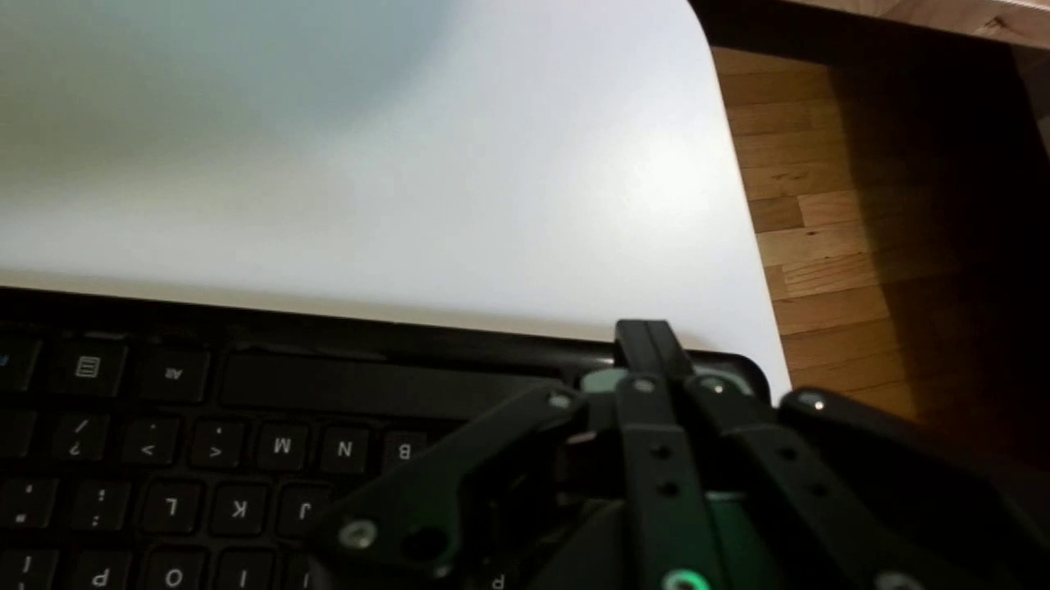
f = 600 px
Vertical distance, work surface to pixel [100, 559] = 20 mm.
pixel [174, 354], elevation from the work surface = 17 mm.
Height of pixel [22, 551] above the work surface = 20 mm.
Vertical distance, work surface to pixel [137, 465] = 18 mm.
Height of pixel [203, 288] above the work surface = 0 mm.
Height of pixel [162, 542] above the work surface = 18 mm.
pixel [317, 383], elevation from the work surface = 17 mm.
